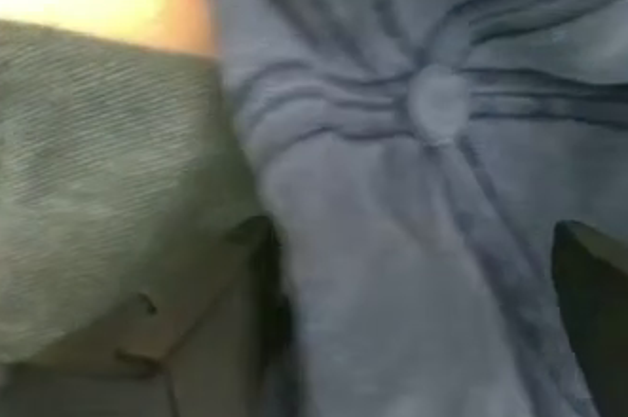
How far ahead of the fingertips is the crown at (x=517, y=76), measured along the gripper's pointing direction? 1.0cm
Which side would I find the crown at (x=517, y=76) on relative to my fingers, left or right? right
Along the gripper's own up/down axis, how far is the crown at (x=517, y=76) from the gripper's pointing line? 2.8cm up
